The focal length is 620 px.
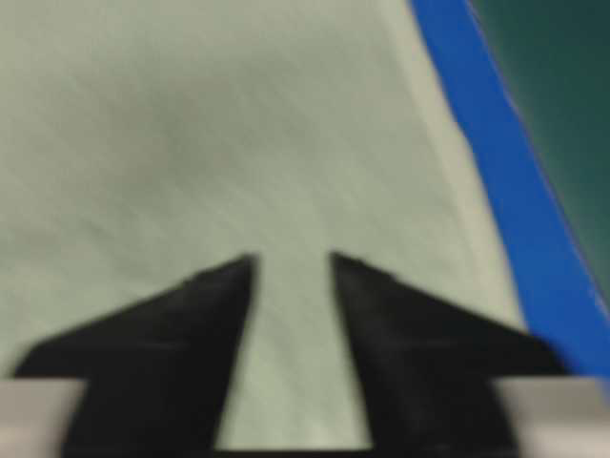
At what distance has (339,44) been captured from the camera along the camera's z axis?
1.306ft

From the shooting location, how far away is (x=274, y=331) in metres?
0.353

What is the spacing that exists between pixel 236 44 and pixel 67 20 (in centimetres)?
10.3

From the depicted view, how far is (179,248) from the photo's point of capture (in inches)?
14.10

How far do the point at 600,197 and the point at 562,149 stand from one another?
0.040 m

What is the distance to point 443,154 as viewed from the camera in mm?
392

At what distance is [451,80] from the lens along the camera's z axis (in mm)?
403

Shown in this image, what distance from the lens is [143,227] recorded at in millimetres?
358

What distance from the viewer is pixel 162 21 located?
0.385 metres

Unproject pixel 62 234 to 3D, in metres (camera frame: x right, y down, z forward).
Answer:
(-0.135, -0.002, 0.351)

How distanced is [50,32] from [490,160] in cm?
28.2

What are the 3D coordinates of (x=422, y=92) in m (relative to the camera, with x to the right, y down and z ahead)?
(0.078, -0.094, 0.399)

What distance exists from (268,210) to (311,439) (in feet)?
0.436

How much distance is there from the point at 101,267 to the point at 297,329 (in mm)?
117

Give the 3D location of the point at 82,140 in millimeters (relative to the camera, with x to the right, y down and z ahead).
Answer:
(-128, -57, 363)

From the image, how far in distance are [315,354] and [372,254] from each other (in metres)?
0.069

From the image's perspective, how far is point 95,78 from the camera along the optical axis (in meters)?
0.371

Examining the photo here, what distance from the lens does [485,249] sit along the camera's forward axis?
0.383 m
